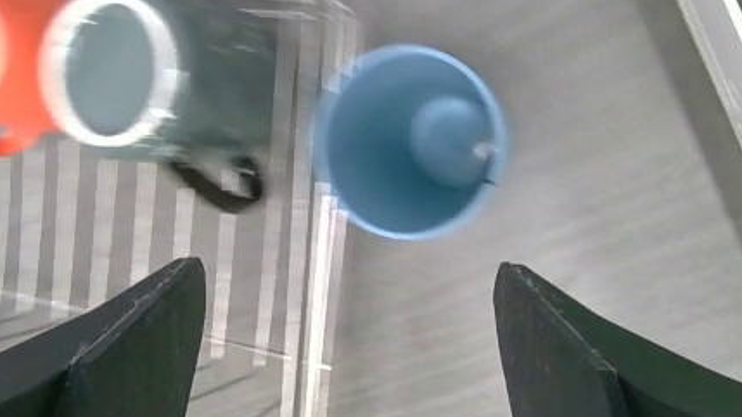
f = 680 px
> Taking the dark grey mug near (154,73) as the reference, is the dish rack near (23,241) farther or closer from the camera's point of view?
Farther.
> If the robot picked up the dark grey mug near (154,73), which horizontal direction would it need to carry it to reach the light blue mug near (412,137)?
Right.
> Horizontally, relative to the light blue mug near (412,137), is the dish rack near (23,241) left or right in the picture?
Left.
